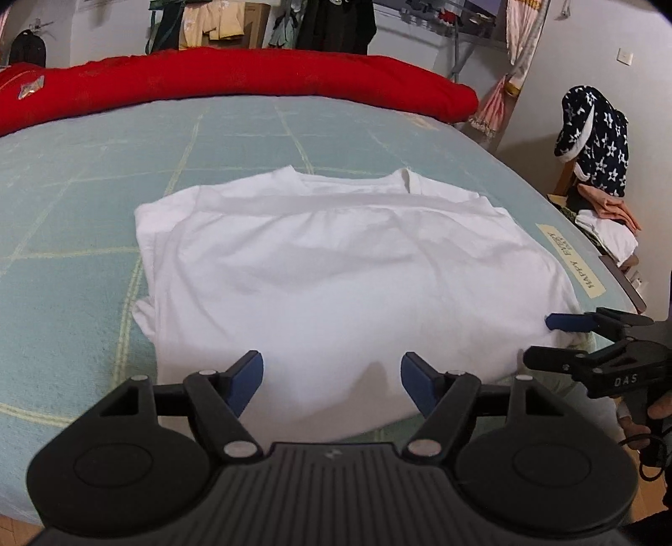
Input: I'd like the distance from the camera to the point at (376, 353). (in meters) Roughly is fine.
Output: 0.19 m
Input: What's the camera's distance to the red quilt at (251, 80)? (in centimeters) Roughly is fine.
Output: 65 cm
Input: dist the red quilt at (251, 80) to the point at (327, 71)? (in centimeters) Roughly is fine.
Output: 21 cm
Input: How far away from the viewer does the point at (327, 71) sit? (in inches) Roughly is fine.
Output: 28 in
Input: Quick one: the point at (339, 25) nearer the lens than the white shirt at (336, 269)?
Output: Nope
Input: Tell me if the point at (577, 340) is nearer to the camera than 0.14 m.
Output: Nope
